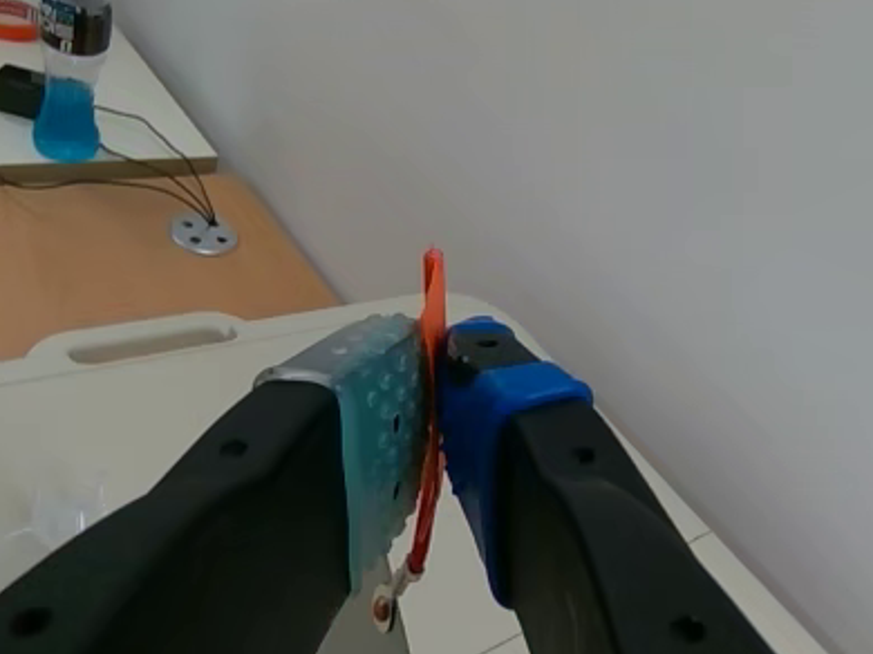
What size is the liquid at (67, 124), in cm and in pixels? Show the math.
Physical span ~ 9.3 cm
Edge pixels: (67, 79), (67, 162)
Span in the image = 162 - 79 = 83 px
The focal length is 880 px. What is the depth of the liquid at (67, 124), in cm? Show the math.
Depth = focal length * physical span / span in the image = 880 * 9.3 / 83 = 98.6 cm
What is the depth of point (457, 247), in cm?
85.4
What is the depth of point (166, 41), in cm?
120.6
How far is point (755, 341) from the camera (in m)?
0.641
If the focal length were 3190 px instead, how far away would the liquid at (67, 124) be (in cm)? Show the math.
Depth = focal length * physical span / span in the image = 3190 * 9.3 / 83 = 357.4 cm
